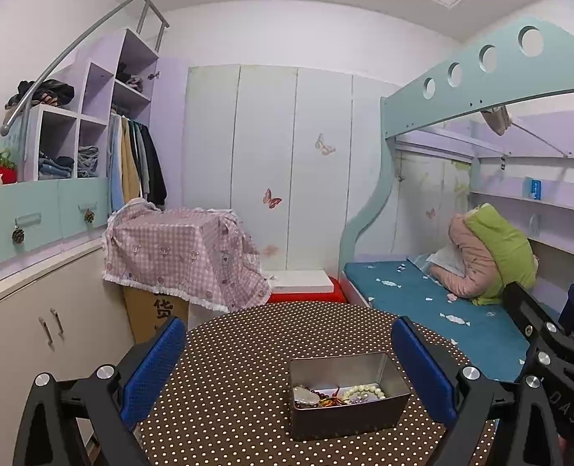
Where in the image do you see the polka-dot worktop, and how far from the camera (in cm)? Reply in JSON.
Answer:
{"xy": [245, 395], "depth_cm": 31.3}

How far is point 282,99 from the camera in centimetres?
156.2

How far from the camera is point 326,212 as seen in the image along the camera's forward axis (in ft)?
5.681

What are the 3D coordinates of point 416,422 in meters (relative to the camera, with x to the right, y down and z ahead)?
(0.173, 0.250, 0.241)

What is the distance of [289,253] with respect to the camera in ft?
5.804

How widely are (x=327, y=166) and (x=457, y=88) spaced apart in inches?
39.74

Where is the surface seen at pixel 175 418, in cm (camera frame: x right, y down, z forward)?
(-14.8, 24.2, 25.0)

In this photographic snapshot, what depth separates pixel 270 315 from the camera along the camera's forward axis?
1.822 feet

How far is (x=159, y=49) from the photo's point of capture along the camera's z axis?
54.11 inches

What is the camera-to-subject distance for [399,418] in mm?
236

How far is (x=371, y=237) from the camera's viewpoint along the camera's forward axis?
1.770m

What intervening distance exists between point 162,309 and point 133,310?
173 millimetres

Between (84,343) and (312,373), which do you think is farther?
(84,343)

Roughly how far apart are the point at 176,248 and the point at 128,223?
30.4cm

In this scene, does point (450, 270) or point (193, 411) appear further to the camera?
point (450, 270)

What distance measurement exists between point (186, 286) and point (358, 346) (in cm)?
78.9

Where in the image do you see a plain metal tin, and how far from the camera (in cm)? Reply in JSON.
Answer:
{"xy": [346, 395], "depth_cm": 30.3}

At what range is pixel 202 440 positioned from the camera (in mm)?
223

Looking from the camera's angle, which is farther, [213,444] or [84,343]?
[84,343]
